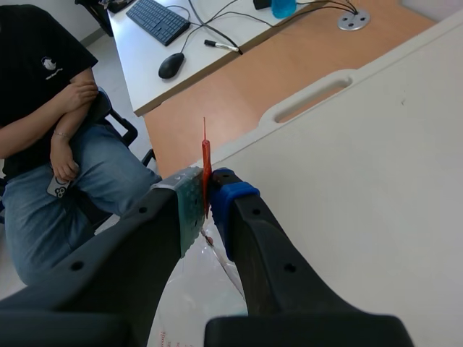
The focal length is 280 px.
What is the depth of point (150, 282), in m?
0.087
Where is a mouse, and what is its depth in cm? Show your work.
Position in the image: (169, 68)
Edge pixels: (160, 77), (182, 54)
Apparent size = √((182 − 160)² + (77 − 54)²) = 32 px
Physical size ≈ 9.8 cm
Distance from the camera = focal length × physical size ÷ apparent size = 280 × 9.8 ÷ 32 = 85.8 cm
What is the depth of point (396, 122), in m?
0.286
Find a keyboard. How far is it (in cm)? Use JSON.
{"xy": [163, 23], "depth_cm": 99.2}
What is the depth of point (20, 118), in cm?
96.1
